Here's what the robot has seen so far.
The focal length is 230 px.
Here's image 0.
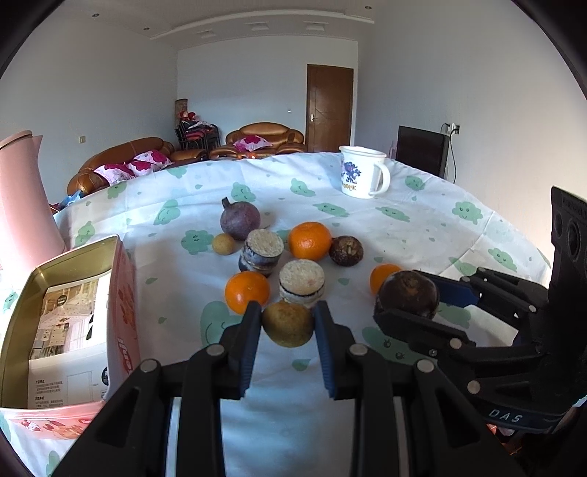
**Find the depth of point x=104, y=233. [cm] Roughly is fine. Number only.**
29

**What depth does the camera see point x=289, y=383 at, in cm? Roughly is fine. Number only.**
13

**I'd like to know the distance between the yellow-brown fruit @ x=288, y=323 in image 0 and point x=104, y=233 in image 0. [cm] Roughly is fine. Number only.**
37

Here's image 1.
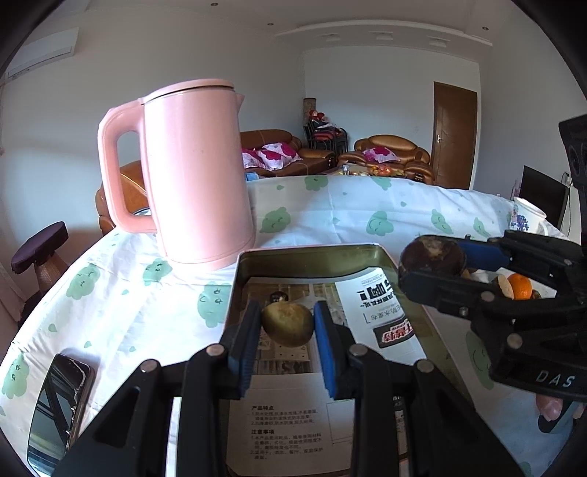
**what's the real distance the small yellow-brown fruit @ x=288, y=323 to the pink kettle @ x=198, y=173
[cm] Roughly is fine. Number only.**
19

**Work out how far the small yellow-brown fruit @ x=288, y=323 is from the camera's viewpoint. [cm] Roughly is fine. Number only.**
11

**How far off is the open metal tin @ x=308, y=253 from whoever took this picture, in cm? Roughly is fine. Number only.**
23

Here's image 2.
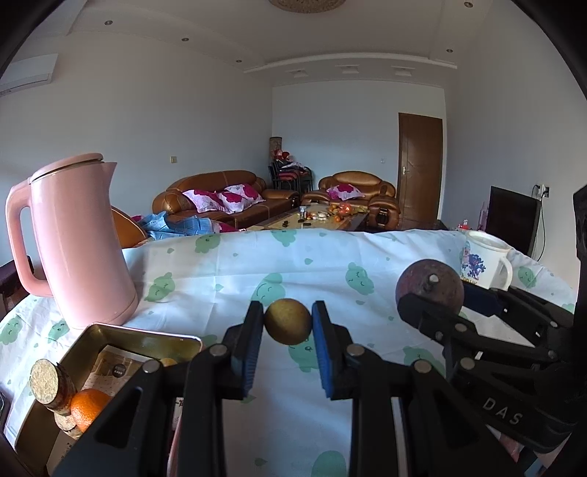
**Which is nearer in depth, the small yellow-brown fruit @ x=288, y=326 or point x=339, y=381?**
point x=339, y=381

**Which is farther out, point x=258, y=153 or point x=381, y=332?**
point x=258, y=153

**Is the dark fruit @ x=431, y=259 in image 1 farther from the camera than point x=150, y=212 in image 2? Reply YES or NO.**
NO

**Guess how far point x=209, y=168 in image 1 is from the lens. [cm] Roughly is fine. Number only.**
23

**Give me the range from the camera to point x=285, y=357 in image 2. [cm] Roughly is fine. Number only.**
21

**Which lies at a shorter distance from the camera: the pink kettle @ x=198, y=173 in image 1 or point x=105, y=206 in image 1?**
pink kettle @ x=198, y=173 in image 1

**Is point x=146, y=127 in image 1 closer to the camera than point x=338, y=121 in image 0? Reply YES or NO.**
YES

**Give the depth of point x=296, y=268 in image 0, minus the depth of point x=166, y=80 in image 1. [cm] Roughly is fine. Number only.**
-150

